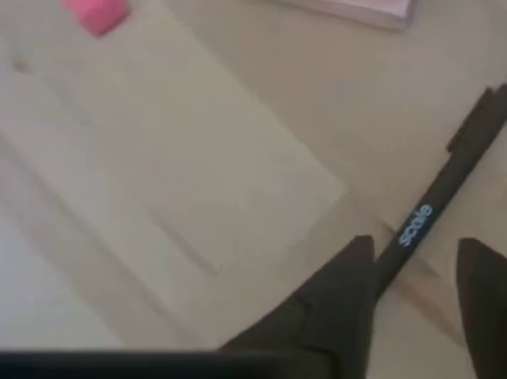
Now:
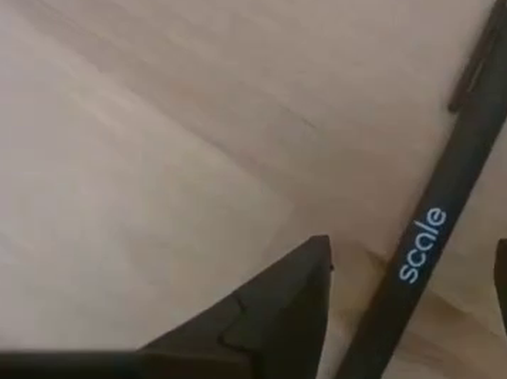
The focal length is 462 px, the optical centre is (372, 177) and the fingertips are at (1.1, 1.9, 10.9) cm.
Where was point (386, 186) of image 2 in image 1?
[404, 187]
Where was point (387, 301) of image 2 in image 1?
[390, 254]
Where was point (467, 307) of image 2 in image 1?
[439, 270]
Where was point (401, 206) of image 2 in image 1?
[409, 201]
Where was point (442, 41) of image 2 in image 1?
[450, 109]
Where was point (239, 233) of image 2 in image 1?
[312, 200]
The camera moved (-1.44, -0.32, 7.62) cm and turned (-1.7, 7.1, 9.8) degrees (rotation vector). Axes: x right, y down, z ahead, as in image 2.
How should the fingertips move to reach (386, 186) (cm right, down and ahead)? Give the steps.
Match in image 1: (404, 187)
Lens distortion: small
Without the rotation = (404, 187) rotated by (1.7, -7.1, -9.8) degrees = (347, 173)
Disparity in x = 347 - 386 = -39 px
Pixels from centre = 347 - 372 = -25 px
Depth = (focal length * move right - pixels from centre * move ahead) / disparity = (462 * (-1.44) - (-25) * 7.62) / (-39) = (-665.28 - (-190.5)) / (-39) = -474.78 / (-39) = 12.2 cm
Right of the camera = (x - centre x) * depth / focal length = (386 - 372) * 12.2 / 462 = 0.4 cm
Down from the camera = (y - centre y) * depth / focal length = (186 - 177) * 12.2 / 462 = 0.2 cm
From the fingertips = (right, down, depth) - fingertips = (0.4, 0.2, 12.2) - (1.1, 1.9, 10.9) = (-0.7, -1.7, 1.3) cm
Between the fingers? no
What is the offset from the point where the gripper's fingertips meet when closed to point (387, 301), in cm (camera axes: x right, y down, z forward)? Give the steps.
Match in image 1: (390, 254)
Lens distortion: small
Without the rotation = (390, 254) rotated by (1.7, -7.1, -9.8) degrees = (345, 241)
Disparity in y = 241 - 301 = -60 px
Pixels from centre = 241 - 177 = 64 px
Depth = (focal length * move down - pixels from centre * move ahead) / disparity = (462 * (-0.32) - 64 * 7.62) / (-60) = (-147.84 - 487.68) / (-60) = -635.52 / (-60) = 10.6 cm
Right of the camera = (x - centre x) * depth / focal length = (387 - 372) * 10.6 / 462 = 0.3 cm
Down from the camera = (y - centre y) * depth / focal length = (301 - 177) * 10.6 / 462 = 2.8 cm
From the fingertips = (right, down, depth) - fingertips = (0.3, 2.8, 10.6) - (1.1, 1.9, 10.9) = (-0.8, 0.9, -0.3) cm
Between the fingers? yes
